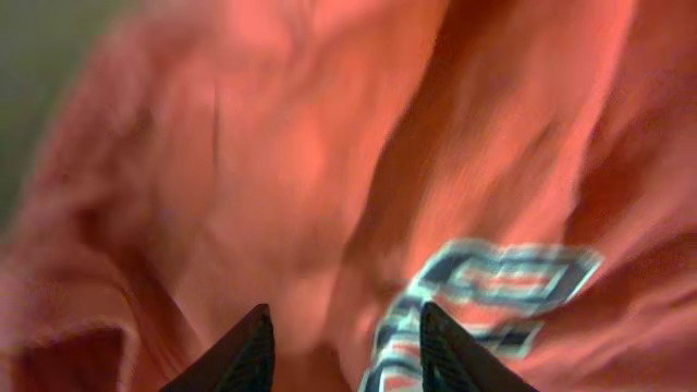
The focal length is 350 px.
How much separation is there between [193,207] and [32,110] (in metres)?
0.077

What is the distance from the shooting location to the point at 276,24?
0.113 m

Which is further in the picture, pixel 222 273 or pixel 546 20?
pixel 222 273

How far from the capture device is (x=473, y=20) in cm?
10.8

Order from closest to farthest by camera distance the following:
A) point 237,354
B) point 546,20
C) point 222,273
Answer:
1. point 237,354
2. point 546,20
3. point 222,273

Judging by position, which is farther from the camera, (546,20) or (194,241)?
(194,241)

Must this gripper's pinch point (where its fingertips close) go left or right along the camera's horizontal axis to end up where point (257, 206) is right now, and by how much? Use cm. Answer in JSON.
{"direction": "left", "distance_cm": 3.1}

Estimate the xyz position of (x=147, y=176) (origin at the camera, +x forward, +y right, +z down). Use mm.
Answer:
(131, -75, -7)

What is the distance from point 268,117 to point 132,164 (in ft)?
0.182

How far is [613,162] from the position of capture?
10.7 centimetres

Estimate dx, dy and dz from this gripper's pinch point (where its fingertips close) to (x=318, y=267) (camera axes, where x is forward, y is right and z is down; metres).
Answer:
(0.023, -0.009, -0.010)

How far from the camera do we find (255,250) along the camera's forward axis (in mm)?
121

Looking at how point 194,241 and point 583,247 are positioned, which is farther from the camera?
point 194,241

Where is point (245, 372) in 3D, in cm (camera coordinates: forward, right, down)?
(7.1, -2.1, 3.6)

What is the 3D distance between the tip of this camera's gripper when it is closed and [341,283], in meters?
0.022

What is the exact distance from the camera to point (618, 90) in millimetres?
105

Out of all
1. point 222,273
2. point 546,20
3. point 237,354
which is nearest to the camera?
point 237,354

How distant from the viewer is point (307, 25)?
11.4cm

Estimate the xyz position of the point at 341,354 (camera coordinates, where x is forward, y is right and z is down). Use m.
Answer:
(0.115, -0.003, 0.052)

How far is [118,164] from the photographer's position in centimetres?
12.9

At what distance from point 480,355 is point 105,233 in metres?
0.136

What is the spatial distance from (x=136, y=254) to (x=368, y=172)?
95 mm

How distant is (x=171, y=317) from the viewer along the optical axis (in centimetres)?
13.1

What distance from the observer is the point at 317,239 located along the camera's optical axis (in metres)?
0.118

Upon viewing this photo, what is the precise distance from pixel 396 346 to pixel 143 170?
4.32 inches

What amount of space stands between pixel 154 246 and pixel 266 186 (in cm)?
5.2

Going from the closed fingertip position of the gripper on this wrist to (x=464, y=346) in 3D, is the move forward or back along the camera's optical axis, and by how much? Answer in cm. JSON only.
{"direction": "back", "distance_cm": 2.7}
